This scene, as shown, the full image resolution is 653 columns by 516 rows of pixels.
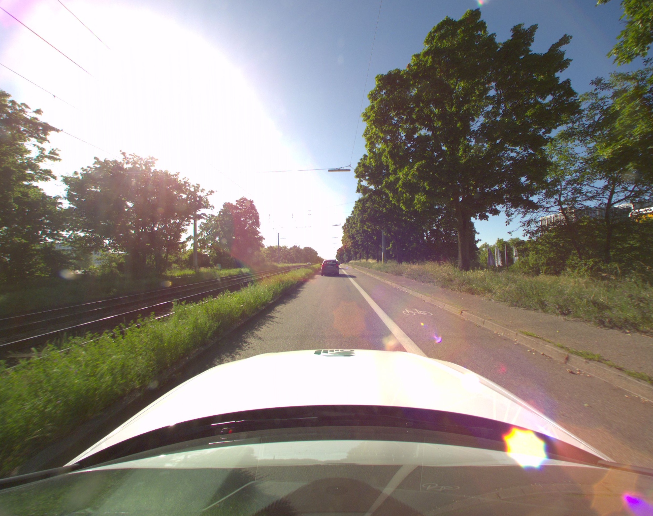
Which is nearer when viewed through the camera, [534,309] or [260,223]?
[534,309]

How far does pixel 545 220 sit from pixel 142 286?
22377 mm

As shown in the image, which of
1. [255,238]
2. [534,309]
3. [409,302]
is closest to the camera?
[534,309]

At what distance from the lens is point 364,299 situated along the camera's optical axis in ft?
29.7

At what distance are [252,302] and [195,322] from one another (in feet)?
8.92

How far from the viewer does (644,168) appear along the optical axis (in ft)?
21.9

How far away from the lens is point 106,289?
36.2 feet

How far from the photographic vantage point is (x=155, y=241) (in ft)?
76.3

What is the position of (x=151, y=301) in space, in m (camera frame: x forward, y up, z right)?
(9.97, -1.80, -7.33)

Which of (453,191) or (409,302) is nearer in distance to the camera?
(409,302)

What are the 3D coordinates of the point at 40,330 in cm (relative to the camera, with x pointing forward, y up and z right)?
(552, -166, -655)

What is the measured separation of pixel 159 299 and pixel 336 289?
7477 mm

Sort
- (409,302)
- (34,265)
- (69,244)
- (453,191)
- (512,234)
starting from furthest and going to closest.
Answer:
1. (69,244)
2. (34,265)
3. (512,234)
4. (453,191)
5. (409,302)

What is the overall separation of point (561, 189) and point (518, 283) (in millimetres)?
9205

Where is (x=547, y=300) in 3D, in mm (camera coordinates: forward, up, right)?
(6112, -1081, 5418)

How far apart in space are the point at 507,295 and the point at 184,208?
26.7 m

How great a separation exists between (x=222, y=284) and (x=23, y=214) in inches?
462

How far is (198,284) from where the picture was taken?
16266 mm

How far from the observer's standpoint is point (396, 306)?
785cm

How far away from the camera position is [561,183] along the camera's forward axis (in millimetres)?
13389

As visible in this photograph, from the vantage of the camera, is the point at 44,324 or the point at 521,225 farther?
the point at 521,225

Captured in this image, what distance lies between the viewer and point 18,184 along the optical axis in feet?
44.5

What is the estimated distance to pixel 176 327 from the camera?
11.3 ft
